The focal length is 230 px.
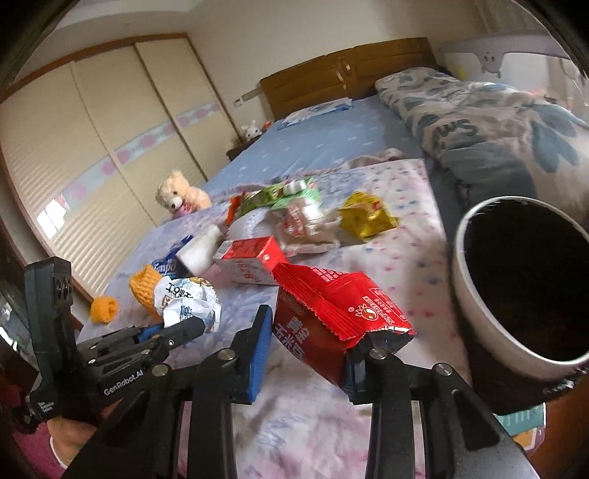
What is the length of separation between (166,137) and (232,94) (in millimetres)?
1027

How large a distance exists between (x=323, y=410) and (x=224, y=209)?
19.17 inches

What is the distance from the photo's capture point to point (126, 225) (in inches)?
49.61

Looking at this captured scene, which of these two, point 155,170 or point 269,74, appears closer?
point 155,170

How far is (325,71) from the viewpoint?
5.394ft

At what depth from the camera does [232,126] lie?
7.750 ft

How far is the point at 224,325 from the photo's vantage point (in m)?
0.23

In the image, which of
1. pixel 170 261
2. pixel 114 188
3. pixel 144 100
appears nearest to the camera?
pixel 170 261

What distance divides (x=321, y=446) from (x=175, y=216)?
75.7cm

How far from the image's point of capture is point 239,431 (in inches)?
5.28

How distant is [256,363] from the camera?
77 mm

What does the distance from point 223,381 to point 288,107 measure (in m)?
2.48

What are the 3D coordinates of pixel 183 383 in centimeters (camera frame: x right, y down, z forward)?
(-4.1, 4.6, 6.3)

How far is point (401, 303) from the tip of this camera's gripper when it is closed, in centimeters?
9.5

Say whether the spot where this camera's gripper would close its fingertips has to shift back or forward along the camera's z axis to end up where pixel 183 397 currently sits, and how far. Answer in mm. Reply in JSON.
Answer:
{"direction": "back", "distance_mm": 69}

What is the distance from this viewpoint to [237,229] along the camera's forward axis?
29.1 centimetres

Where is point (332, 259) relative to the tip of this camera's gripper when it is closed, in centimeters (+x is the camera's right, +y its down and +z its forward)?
(3.6, -2.9, 11.5)

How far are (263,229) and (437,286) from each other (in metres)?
0.21

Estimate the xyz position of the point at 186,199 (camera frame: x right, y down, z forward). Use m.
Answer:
(-0.364, -0.171, 0.658)

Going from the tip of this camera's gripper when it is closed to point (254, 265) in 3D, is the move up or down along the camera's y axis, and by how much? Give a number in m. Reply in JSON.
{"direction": "up", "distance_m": 0.023}

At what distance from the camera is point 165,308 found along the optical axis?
0.17m

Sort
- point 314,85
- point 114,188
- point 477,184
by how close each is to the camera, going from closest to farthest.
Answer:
point 477,184, point 114,188, point 314,85

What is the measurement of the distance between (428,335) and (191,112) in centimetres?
251.7

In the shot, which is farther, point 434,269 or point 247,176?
point 247,176

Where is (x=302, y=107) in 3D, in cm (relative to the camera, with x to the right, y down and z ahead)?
(3.0, -147.5, 197.0)

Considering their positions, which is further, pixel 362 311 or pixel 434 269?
pixel 434 269

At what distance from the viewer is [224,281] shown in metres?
0.30
